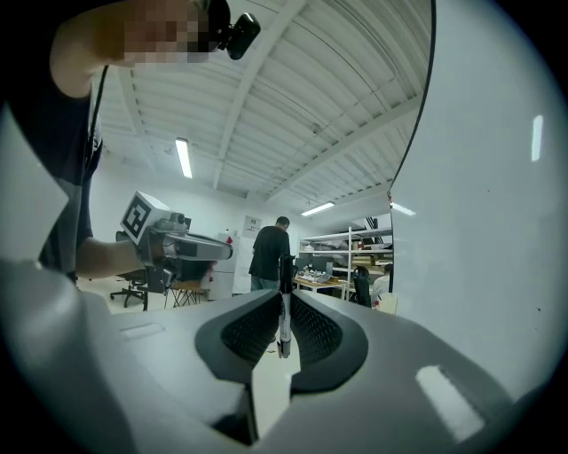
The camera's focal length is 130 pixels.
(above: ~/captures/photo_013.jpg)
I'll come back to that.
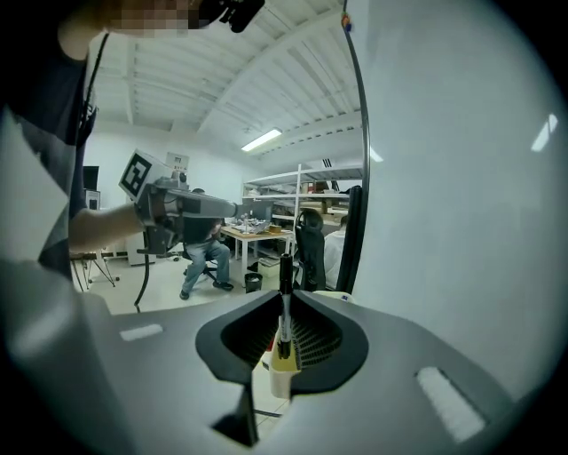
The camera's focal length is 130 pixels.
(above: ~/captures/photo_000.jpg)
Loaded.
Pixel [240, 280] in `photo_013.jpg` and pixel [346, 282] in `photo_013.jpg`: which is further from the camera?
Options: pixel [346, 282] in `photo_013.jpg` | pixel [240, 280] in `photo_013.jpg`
pixel [240, 280] in `photo_013.jpg`
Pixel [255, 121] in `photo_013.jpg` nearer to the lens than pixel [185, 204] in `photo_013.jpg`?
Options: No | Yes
Yes
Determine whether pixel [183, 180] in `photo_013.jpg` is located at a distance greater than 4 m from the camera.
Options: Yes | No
No
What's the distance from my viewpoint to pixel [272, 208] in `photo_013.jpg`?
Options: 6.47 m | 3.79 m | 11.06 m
3.79 m
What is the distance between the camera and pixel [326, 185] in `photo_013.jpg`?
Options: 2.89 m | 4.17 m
2.89 m
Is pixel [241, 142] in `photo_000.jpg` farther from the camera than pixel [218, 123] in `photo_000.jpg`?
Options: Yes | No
Yes
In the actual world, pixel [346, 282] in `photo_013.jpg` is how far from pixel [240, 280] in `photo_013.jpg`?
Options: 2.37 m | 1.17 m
2.37 m
